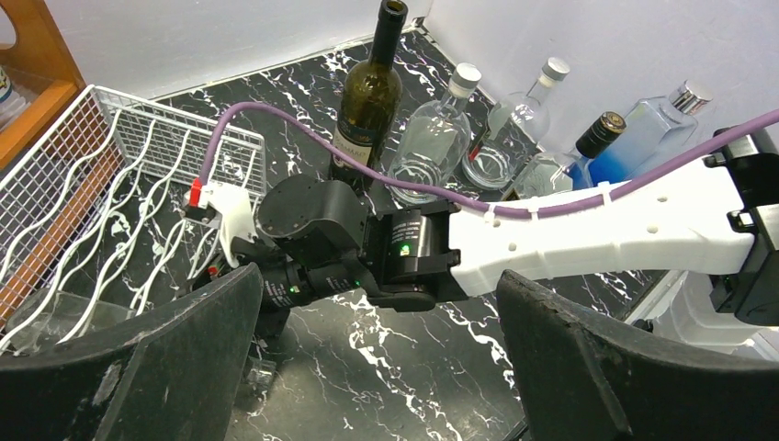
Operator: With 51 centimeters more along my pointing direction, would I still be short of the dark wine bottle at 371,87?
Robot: No.
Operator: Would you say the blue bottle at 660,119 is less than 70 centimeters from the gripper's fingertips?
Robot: Yes.
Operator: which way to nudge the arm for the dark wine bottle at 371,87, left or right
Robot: Left.
